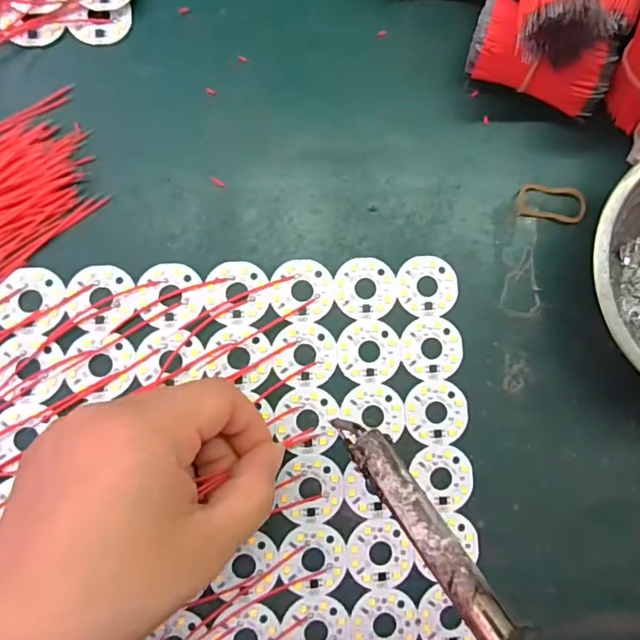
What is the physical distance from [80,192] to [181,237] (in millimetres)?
51

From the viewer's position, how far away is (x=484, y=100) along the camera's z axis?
0.27 metres

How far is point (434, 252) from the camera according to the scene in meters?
0.26

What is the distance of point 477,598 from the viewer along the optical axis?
172 millimetres

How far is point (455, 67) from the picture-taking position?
271 millimetres

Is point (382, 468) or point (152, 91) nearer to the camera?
point (382, 468)

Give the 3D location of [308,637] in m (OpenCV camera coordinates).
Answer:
(-0.004, 0.141, 0.240)

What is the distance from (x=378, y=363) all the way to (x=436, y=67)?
0.521 ft

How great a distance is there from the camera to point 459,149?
0.880ft

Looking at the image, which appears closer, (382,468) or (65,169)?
(382,468)

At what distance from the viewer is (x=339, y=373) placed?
0.25m

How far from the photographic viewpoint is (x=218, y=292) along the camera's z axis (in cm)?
25.6

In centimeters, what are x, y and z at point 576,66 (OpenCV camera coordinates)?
(12.4, -12.3, 24.2)

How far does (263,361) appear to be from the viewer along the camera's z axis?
0.25m

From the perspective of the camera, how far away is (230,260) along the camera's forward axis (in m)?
0.26

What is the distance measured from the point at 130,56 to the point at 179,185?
0.07m

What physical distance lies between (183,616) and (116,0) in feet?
0.95

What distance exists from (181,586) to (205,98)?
0.22m

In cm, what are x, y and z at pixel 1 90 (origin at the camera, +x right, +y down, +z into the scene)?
(-15.0, -10.9, 26.3)
